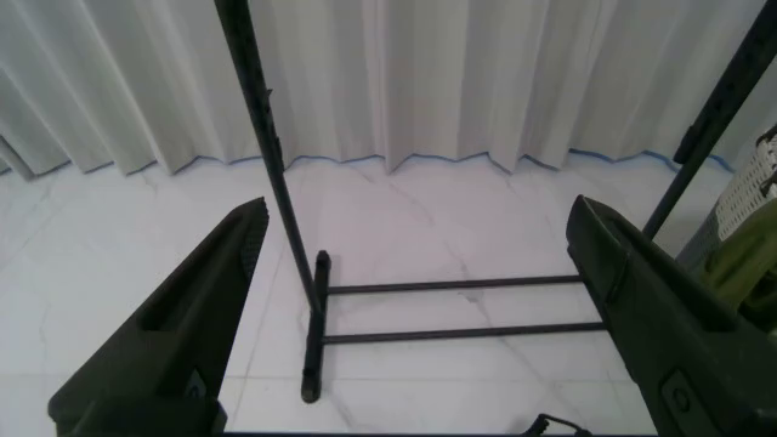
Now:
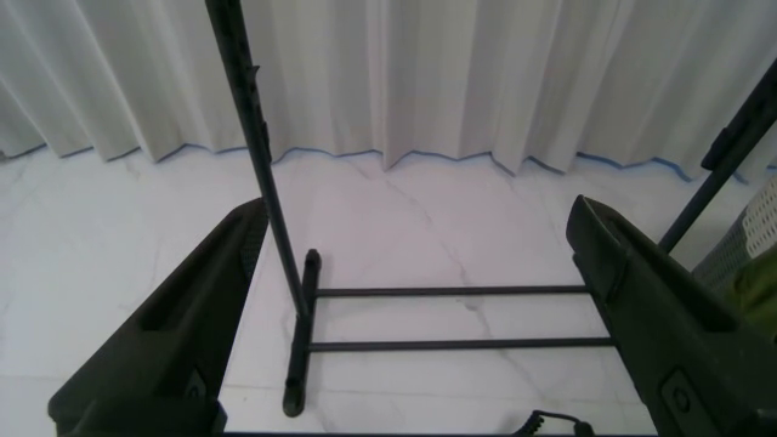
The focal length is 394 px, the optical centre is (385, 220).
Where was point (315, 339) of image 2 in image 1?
[328, 332]
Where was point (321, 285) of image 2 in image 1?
[331, 284]
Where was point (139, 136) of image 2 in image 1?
[155, 150]
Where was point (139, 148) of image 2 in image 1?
[155, 162]
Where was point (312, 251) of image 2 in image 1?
[322, 252]
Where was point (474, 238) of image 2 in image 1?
[473, 234]
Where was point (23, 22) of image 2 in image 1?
[50, 52]
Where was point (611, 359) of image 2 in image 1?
[603, 342]
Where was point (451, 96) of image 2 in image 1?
[447, 101]
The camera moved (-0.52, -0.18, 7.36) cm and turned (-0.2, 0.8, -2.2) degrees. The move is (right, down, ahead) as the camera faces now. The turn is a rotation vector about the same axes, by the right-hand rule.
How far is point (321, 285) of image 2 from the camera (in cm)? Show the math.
Match in image 1: (331, 284)
Lens distortion: small
Without the rotation = (331, 284) rotated by (0.2, -0.8, 2.2) degrees = (323, 280)
Parallax in y = 280 − 285 = -5 px, too small to triangulate
Depth by eye ≈ 100.2 cm
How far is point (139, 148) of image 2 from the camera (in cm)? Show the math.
Match in image 1: (155, 162)
Lens distortion: small
Without the rotation = (155, 162) rotated by (0.2, -0.8, 2.2) degrees = (150, 151)
Parallax in x = 150 − 139 = 11 px
Pixels from centre = 150 − 385 = -235 px
Depth = (focal length × move right − pixels from centre × move ahead) ÷ parallax = (394 × (-0.52) − (-235) × 7.36) ÷ 11 = (-204.88 − (-1729.6)) ÷ 11 = 1524.72 ÷ 11 = 138.6 cm
